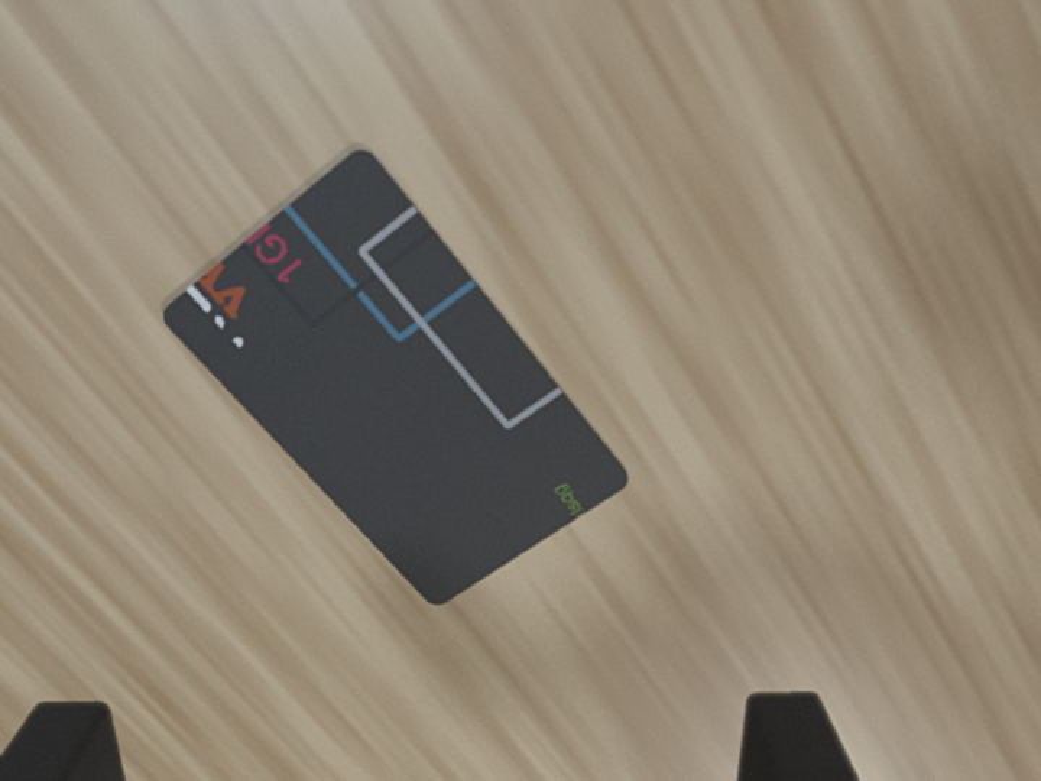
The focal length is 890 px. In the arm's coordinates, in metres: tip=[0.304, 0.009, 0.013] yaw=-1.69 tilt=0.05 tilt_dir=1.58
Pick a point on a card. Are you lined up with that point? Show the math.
Card: at (395, 382)
Where the gripper would land: (476, 467)
Gap right in the picture ≈ -0.016 m
Gap up in the picture ≈ 0.019 m
Picture right, in the arm's axes = (cos(yaw), sin(yaw)) = (cos(-1.69), sin(-1.69)) = (-0.119, -0.993)
Picture up, in the arm's axes = (-sin(yaw), cos(yaw)) = (0.993, -0.119)
Move = gap right * picture right + gap up * picture up = -0.016 * (-0.119, -0.993) + 0.019 * (0.993, -0.119) = (0.021, 0.014) m
Goal = tip + move = (0.304, 0.009) + (0.021, 0.014) = (0.325, 0.023) m
Length of the move = sqrt(0.021^2 + 0.014^2) = 0.025 m
Lined up (within 0.02 m)? 0.025 >= 0.02, so no
